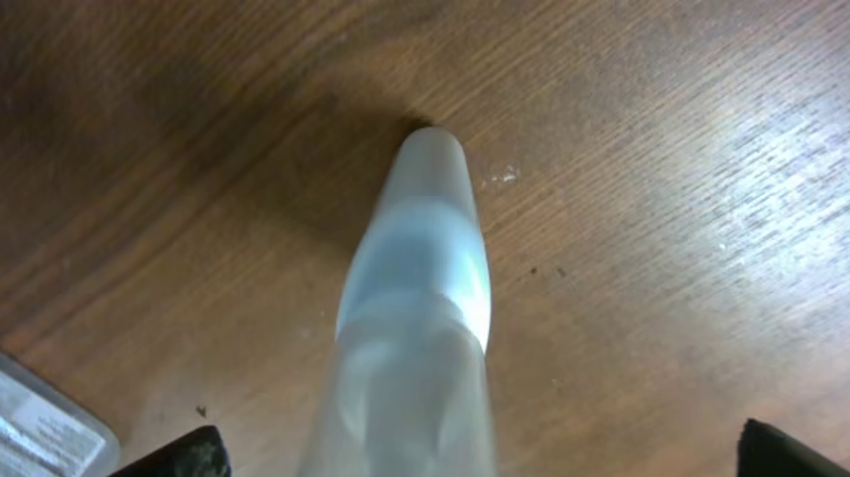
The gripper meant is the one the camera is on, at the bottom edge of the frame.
The approach-axis offset between the TCP and the label is 0.078 m.
Measured left/right from the fingertips, the label sits 0.171 m left.
